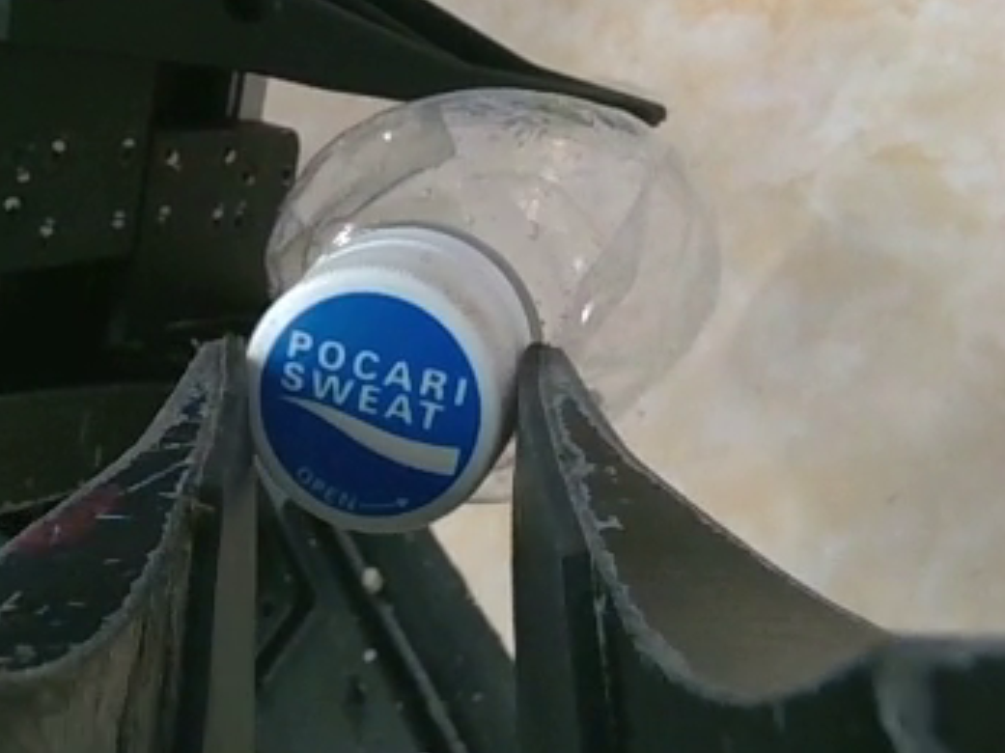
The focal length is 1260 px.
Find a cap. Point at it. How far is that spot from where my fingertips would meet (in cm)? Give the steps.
Where the fingertips would meet: at (398, 370), depth ≈ 14.9 cm
Cap: at (392, 340), depth ≈ 12.9 cm
Forward = object depth − fingertip depth = 12.9 − 14.9 = -2.0 cm
Right of the fingertips ≈ 0.0 cm
Down from the fingertips ≈ -0.6 cm
Total distance = √(forward² + right² + down²) = √((-2.0)² + 0.0² + (-0.6)²) = 2.1 cm
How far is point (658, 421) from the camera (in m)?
0.359
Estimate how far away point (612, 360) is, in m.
0.179
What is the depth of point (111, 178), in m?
0.221
